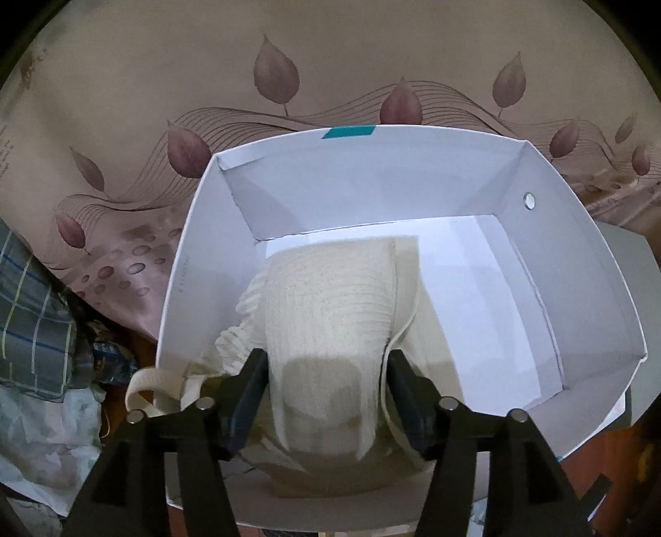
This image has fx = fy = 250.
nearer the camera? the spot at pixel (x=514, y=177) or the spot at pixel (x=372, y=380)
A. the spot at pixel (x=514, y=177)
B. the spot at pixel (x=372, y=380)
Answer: B. the spot at pixel (x=372, y=380)
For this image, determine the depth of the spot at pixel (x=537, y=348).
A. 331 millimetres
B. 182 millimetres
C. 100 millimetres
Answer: B. 182 millimetres
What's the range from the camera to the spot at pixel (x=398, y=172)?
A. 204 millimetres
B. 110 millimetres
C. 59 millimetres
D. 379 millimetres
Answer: A. 204 millimetres
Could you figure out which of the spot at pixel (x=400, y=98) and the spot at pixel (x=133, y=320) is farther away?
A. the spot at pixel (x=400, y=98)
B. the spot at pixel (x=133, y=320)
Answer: B. the spot at pixel (x=133, y=320)
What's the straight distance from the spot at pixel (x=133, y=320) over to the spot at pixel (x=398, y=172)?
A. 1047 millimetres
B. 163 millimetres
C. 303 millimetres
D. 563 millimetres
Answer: D. 563 millimetres
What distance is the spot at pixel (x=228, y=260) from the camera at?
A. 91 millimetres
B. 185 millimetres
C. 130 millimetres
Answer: B. 185 millimetres
